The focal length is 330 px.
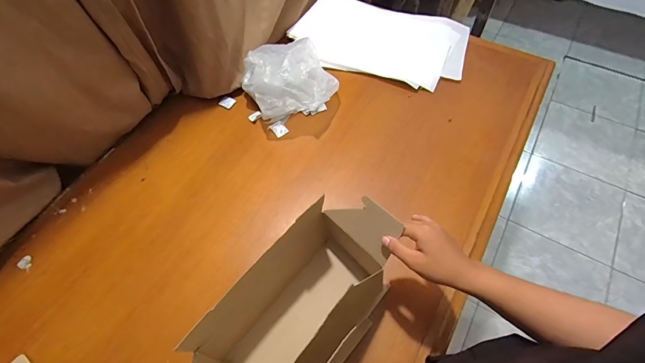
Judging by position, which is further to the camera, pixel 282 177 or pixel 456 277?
pixel 282 177

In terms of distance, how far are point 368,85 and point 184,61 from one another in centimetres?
41.2

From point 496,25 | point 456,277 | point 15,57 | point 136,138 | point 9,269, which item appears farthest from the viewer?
point 496,25

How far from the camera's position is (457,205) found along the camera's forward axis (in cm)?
63.8

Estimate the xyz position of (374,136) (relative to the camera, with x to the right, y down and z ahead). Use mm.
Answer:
(112, -97, 719)

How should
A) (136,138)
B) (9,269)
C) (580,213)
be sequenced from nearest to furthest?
(9,269), (136,138), (580,213)

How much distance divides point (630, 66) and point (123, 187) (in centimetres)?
223.8

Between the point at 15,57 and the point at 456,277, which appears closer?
the point at 456,277

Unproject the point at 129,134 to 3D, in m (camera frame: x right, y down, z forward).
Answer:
(-0.435, -0.107, 0.748)

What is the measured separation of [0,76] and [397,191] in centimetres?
65.8

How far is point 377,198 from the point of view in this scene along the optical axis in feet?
2.093

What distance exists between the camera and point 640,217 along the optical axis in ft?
4.436

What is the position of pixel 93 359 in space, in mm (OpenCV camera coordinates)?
(-360, 281, 522)

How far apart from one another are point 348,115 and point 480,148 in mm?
293

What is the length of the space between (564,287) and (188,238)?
1.368 m

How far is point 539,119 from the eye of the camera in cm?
165.5

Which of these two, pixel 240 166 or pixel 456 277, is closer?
pixel 456 277

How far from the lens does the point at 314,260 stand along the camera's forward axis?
0.603m

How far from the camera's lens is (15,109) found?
51.9 cm

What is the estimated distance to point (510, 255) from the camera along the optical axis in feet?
4.361

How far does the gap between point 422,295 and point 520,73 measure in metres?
0.585

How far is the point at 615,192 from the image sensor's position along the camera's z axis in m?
1.394

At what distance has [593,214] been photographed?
1.374 m
